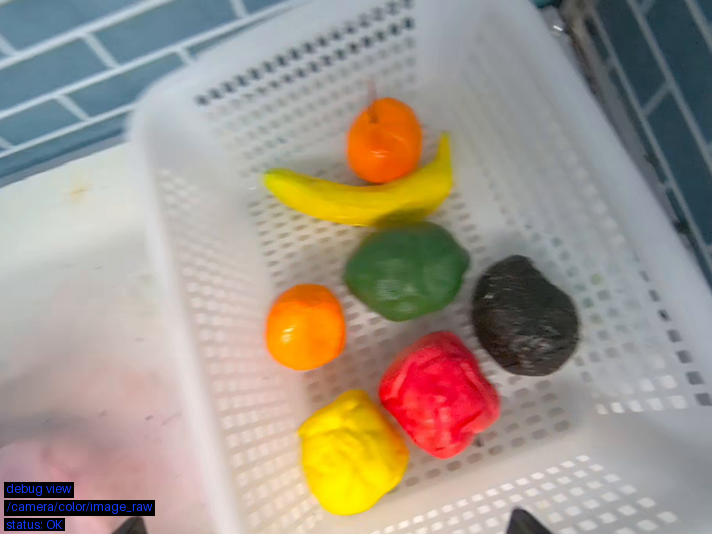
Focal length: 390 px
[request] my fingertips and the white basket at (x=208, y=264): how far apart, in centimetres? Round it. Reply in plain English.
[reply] The white basket at (x=208, y=264) is 22 cm away.
